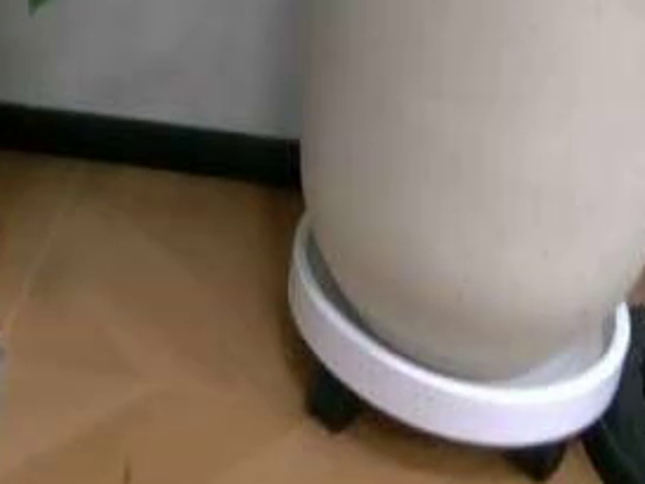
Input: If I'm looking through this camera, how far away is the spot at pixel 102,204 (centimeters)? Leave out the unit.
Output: 115.1
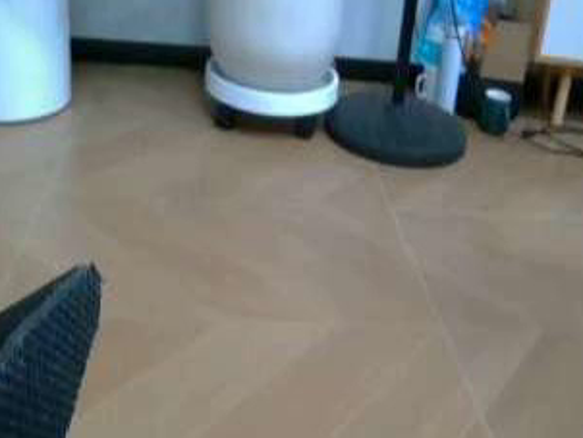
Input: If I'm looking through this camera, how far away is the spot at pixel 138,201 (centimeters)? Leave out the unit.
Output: 145.4
